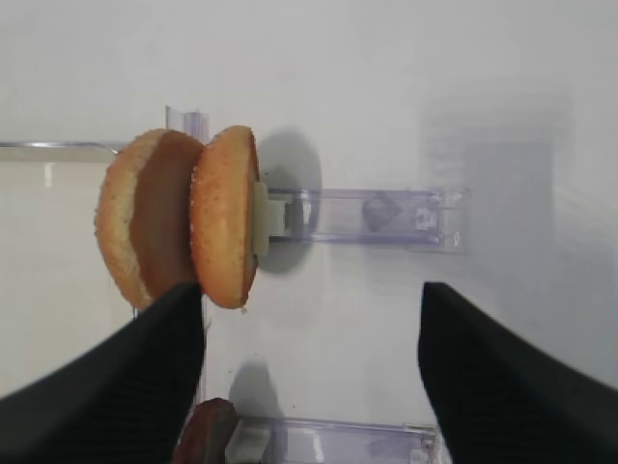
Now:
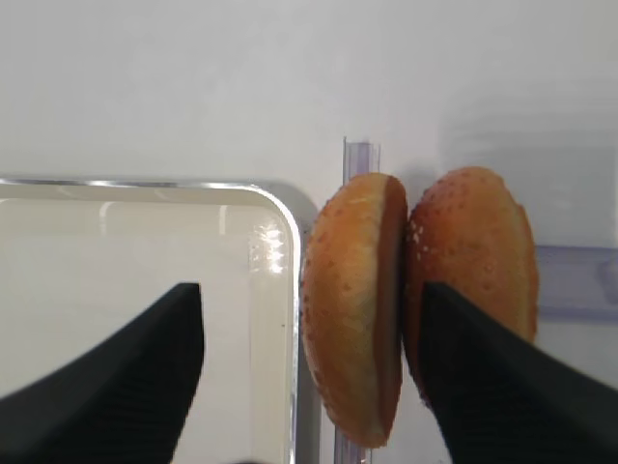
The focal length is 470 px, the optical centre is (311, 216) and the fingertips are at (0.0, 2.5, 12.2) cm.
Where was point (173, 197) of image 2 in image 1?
[29, 156]
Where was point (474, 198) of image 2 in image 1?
[221, 144]
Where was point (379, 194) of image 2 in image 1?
[154, 141]
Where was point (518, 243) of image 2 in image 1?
[239, 171]
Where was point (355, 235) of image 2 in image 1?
[127, 165]
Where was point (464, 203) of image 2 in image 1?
[215, 147]
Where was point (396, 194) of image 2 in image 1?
[182, 144]
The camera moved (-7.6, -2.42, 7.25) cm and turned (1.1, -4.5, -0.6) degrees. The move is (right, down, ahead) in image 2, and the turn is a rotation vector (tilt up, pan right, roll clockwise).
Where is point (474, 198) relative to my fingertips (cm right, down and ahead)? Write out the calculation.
Match in image 1: (221, 144)
Lens distortion: small
Without the rotation = (221, 144) rotated by (-1.1, 4.5, 0.6) degrees = (260, 153)
Disparity in x = 260 - 474 = -214 px
Pixels from centre = 260 - 311 = -51 px
Depth = (focal length × move right - pixels from centre × move ahead) / disparity = (470 × (-7.6) - (-51) × 7.25) / (-214) = (-3572 - (-369.75)) / (-214) = -3202.25 / (-214) = 15.0 cm
Right of the camera = (x - centre x) × depth / focal length = (474 - 311) × 15.0 / 470 = 5.2 cm
Down from the camera = (y - centre y) × depth / focal length = (198 - 216) × 15.0 / 470 = -0.6 cm
Offset = (right, down, depth) - fingertips = (5.2, -0.6, 15.0) - (0.0, 2.5, 12.2) = (5.2, -3.1, 2.8) cm
Between the fingers? no
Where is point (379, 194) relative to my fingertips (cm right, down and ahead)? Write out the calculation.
Match in image 1: (154, 141)
Lens distortion: small
Without the rotation = (154, 141) rotated by (-1.1, 4.5, 0.6) degrees = (195, 150)
Disparity in x = 195 - 379 = -184 px
Pixels from centre = 195 - 311 = -116 px
Depth = (focal length × move right - pixels from centre × move ahead) / disparity = (470 × (-7.6) - (-116) × 7.25) / (-184) = (-3572 - (-841)) / (-184) = -2731 / (-184) = 14.8 cm
Right of the camera = (x - centre x) × depth / focal length = (379 - 311) × 14.8 / 470 = 2.1 cm
Down from the camera = (y - centre y) × depth / focal length = (194 - 216) × 14.8 / 470 = -0.7 cm
Offset = (right, down, depth) - fingertips = (2.1, -0.7, 14.8) - (0.0, 2.5, 12.2) = (2.1, -3.2, 2.6) cm
Between the fingers? no
